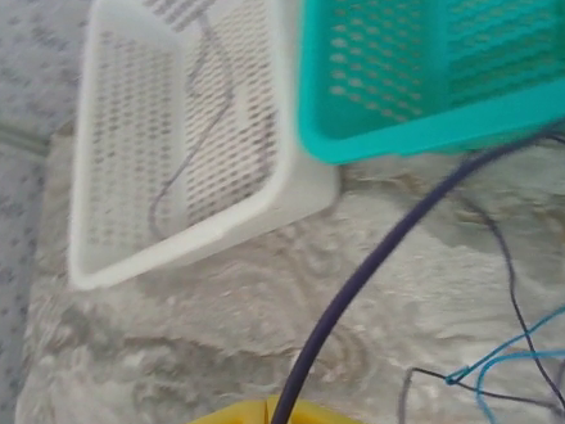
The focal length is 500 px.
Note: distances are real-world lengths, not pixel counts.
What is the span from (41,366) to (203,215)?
0.364 metres

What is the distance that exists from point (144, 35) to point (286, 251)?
32.4 cm

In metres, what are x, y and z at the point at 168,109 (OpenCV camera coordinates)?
(-0.125, -0.112, 0.551)

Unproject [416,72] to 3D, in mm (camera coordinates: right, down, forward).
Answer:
(90, -93, 344)

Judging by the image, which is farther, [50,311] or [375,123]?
[50,311]

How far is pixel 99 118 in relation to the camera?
0.499 meters

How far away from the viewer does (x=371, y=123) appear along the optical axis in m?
0.307

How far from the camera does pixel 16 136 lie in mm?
841

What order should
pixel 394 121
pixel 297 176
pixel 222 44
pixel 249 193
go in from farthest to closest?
pixel 222 44 → pixel 249 193 → pixel 394 121 → pixel 297 176

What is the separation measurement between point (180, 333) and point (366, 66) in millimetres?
300

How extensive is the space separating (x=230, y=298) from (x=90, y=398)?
0.248 metres

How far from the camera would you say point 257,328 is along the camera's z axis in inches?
16.09

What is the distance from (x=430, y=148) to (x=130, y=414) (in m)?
0.419

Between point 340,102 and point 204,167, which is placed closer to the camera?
point 340,102

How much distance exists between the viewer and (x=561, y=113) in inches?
7.57

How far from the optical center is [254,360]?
1.318ft

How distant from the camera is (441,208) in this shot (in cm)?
32.8

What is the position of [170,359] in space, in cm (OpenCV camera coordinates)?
(-10.9, 14.2, 47.5)

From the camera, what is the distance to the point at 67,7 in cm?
60.5

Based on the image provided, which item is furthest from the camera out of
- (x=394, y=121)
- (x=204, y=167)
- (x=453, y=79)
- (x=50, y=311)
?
(x=50, y=311)

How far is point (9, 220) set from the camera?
2.659ft

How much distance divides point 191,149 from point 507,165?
1.050ft

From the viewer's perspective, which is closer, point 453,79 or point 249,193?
point 453,79
